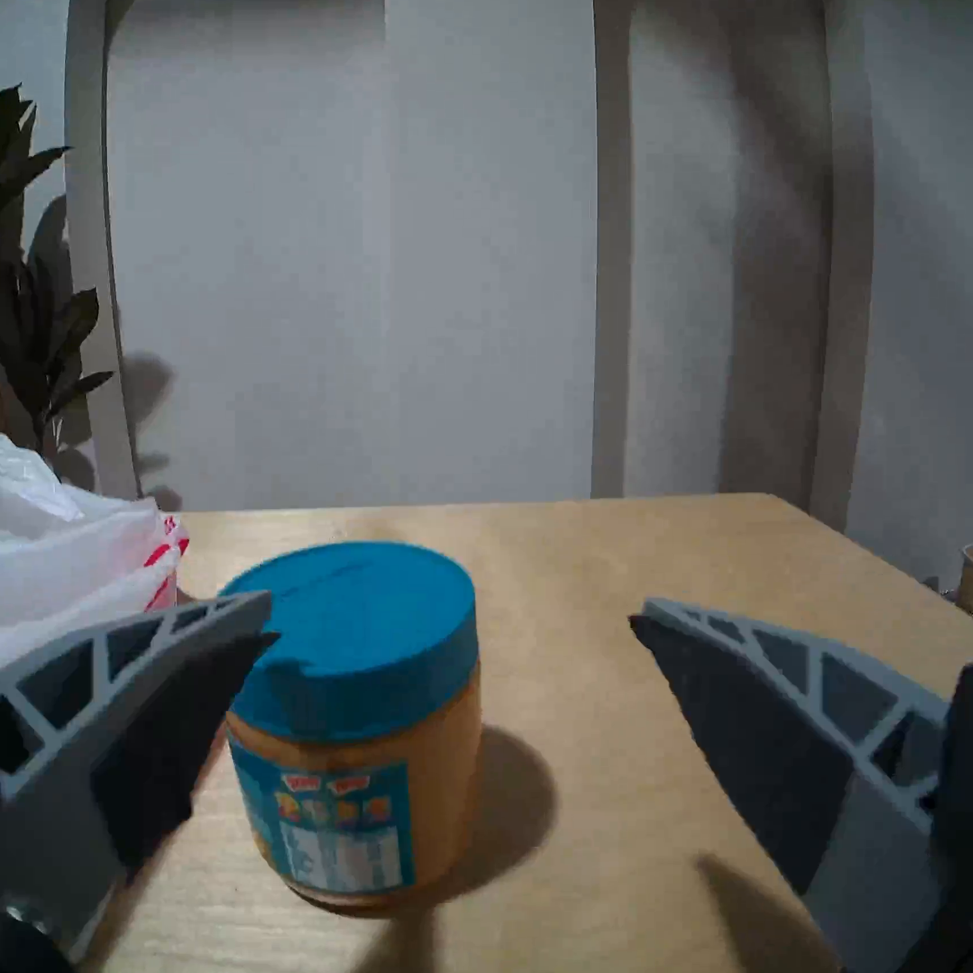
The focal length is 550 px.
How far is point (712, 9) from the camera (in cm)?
138.9
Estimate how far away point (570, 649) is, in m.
0.27
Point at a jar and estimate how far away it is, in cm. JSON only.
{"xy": [353, 723], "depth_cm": 12.4}
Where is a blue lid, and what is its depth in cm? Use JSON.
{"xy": [374, 648], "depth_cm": 13.0}
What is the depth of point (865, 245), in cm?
139.0
